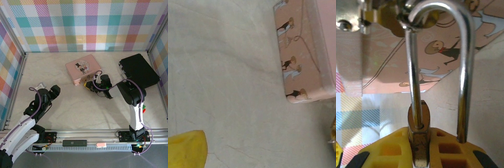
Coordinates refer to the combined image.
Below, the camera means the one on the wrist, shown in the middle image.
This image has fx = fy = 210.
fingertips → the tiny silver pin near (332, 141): 25.4 cm
